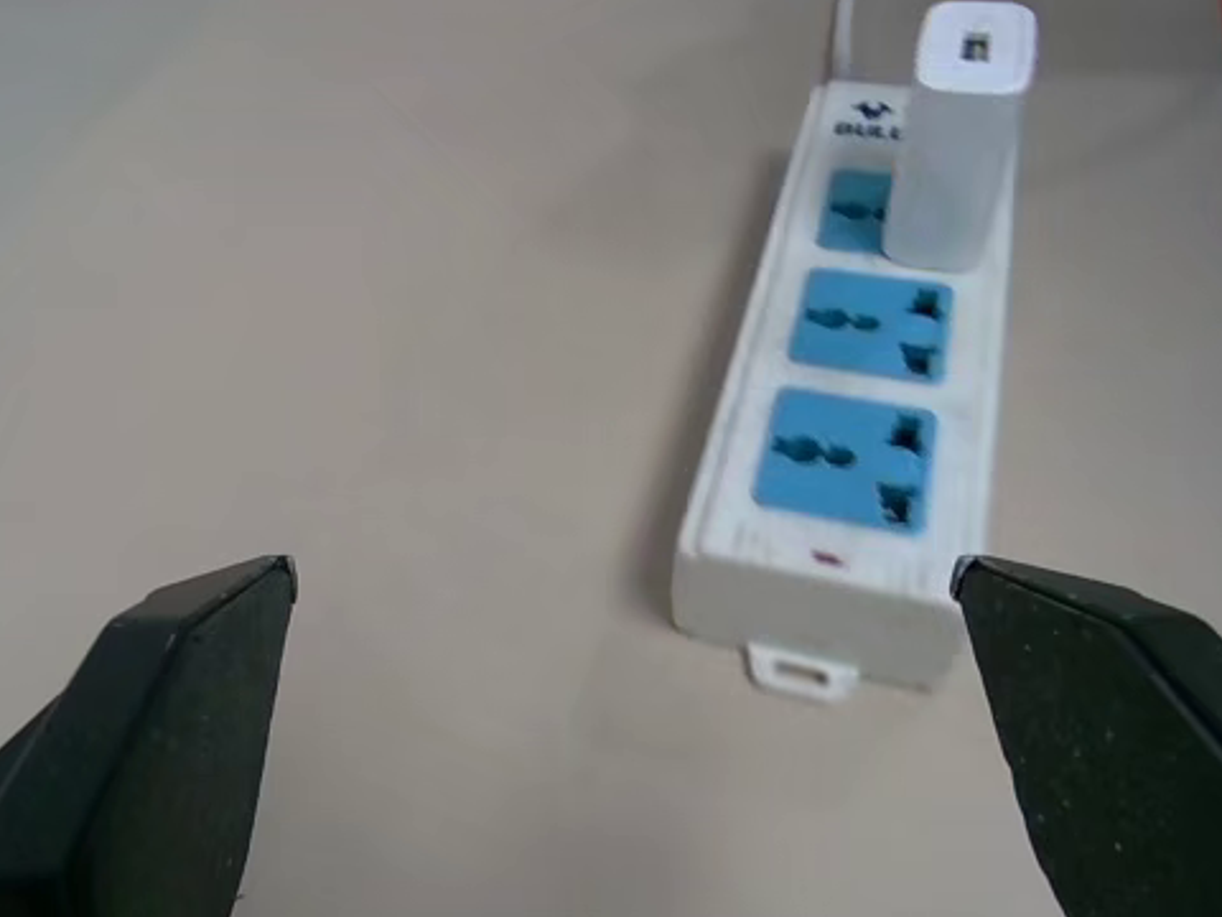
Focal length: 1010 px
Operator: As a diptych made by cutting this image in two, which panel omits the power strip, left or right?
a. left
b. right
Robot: a.
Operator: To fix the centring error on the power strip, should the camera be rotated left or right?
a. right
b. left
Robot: a.
